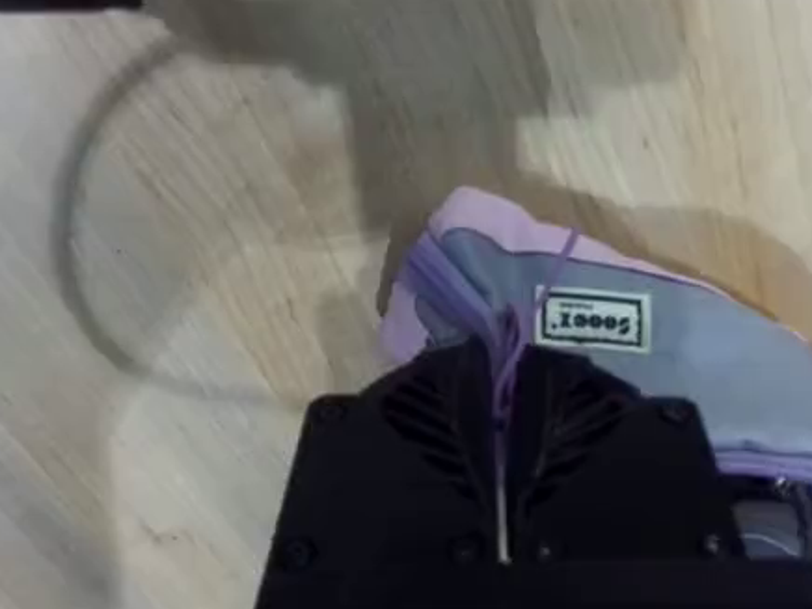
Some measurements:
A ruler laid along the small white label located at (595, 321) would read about 36 mm.
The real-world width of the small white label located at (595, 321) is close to 19 mm.
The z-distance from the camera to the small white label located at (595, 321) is 211 mm.
